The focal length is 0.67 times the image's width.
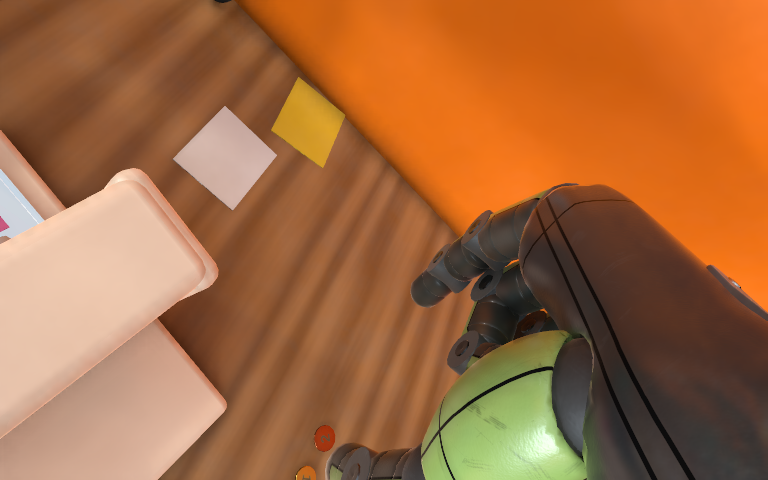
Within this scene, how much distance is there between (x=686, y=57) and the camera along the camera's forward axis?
1.500 ft

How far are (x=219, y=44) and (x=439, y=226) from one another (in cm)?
36.2

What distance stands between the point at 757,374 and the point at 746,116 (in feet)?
1.674

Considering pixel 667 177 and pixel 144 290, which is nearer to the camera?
pixel 144 290

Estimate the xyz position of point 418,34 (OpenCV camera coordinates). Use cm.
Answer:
(3.6, -21.5, 54.3)

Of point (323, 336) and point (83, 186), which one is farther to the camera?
point (323, 336)

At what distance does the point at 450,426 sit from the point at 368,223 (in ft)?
1.785

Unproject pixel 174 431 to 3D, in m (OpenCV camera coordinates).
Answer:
(-0.167, 0.152, 0.412)

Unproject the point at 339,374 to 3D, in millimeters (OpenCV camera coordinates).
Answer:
(-48, 147, 565)

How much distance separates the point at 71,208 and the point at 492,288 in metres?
0.243

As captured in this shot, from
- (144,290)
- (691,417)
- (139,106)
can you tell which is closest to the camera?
(691,417)

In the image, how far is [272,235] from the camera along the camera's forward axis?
0.554m

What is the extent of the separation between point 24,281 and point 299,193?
1.133ft

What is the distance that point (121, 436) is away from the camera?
38.8cm

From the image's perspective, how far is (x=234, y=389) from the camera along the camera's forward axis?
1.597 ft

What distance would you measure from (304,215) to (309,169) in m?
0.059

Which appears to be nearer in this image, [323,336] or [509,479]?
[509,479]

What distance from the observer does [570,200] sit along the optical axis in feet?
0.409

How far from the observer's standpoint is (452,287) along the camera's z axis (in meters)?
0.201

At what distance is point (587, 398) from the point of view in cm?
8.7

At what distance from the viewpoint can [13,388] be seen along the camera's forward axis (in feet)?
0.822

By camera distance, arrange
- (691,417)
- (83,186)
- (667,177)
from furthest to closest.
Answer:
(667,177) → (83,186) → (691,417)

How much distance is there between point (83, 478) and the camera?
367 mm
